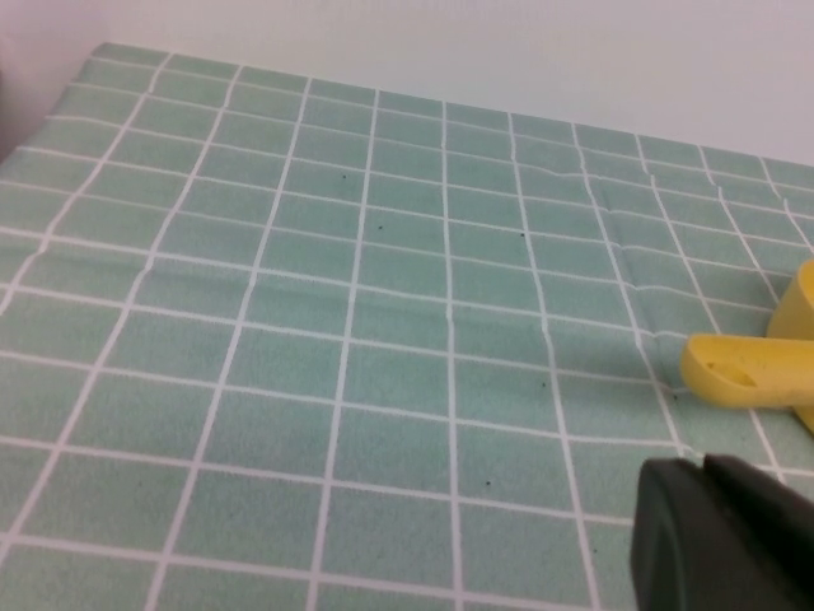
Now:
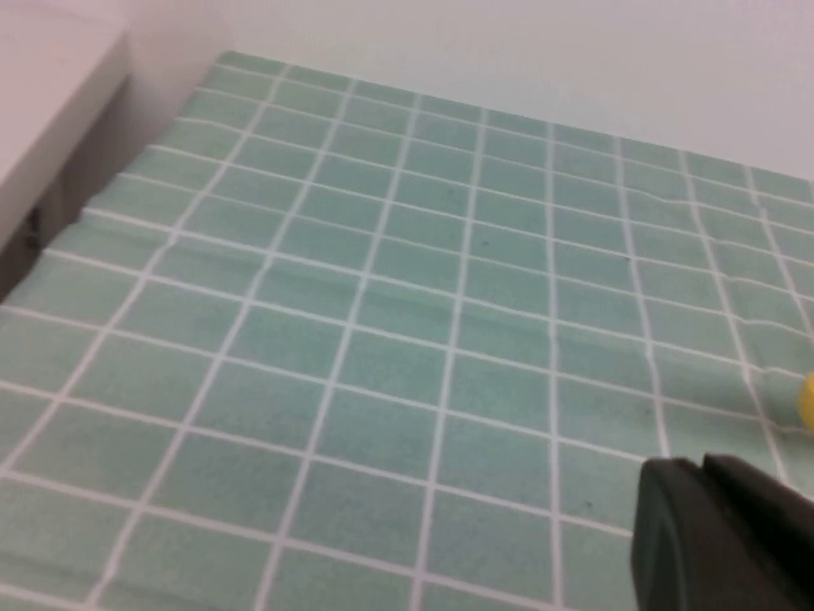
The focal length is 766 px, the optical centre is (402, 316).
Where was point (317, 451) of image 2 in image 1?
[205, 459]
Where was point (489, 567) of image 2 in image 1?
[387, 560]
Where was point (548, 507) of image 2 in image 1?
[448, 491]
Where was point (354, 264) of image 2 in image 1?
[243, 259]
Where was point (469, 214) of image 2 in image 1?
[364, 199]
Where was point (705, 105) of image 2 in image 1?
[592, 75]
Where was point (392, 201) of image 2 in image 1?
[282, 191]
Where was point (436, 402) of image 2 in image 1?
[332, 396]
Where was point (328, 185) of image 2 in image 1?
[214, 177]
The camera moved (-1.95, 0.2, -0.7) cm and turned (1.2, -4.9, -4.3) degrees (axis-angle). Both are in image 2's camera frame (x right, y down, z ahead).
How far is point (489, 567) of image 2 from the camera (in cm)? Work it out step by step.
Match in image 1: (387, 560)
Lens distortion: small
With the camera's turn undone = (387, 560) rotated by (-1.2, 4.9, 4.3) degrees = (434, 579)
Parallax in x = 434 - 489 = -55 px
Pixels from centre = 434 - 402 = 32 px
Depth = (focal length × move right - pixels from centre × move ahead) / parallax = (766 × (-1.95) - 32 × (-0.7)) / (-55) = (-1493.7 - (-22.4)) / (-55) = -1471.3 / (-55) = 26.8 cm
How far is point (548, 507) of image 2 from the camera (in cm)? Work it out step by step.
Match in image 1: (448, 491)
Lens distortion: small
With the camera's turn undone = (448, 491) rotated by (-1.2, 4.9, 4.3) degrees = (500, 515)
Parallax in x = 500 - 548 = -48 px
Pixels from centre = 500 - 402 = 98 px
Depth = (focal length × move right - pixels from centre × move ahead) / parallax = (766 × (-1.95) - 98 × (-0.7)) / (-48) = (-1493.7 - (-68.6)) / (-48) = -1425.1 / (-48) = 29.7 cm
